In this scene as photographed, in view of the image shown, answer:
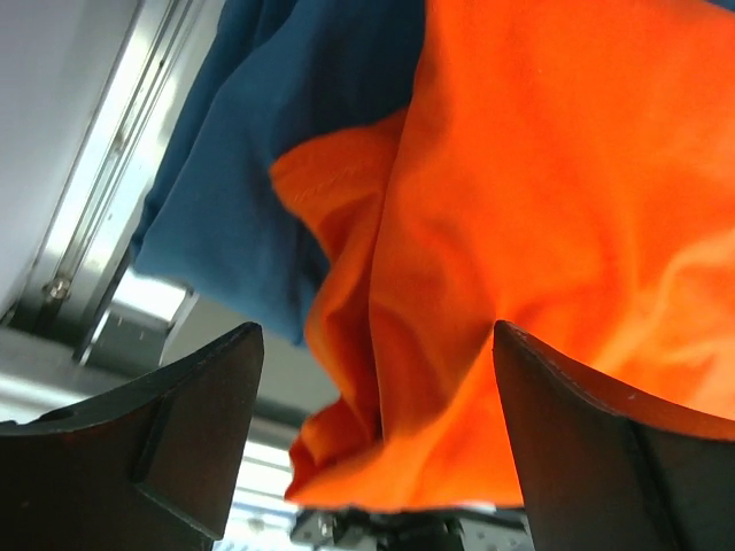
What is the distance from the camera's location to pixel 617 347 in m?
0.152

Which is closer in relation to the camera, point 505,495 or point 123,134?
point 505,495

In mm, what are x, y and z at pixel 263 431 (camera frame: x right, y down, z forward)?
(-67, 95, 274)

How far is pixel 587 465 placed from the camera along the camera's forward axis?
8.1cm

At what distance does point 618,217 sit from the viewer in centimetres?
13.7

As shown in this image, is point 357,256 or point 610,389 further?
point 357,256

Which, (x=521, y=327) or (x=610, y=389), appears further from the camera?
(x=521, y=327)

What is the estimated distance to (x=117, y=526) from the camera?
0.232 feet

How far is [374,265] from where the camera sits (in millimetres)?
135

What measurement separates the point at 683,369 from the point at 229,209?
0.184 meters

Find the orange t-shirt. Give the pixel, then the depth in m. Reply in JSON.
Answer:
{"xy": [551, 229], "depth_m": 0.136}

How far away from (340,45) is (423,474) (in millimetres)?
145

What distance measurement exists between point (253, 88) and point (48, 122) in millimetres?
92

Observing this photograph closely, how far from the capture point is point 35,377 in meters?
0.220

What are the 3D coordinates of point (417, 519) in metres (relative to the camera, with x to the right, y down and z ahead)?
(0.033, 0.181, 0.332)

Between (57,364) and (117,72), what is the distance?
0.486 feet

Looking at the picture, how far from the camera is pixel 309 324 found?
0.476ft

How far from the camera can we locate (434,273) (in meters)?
0.131
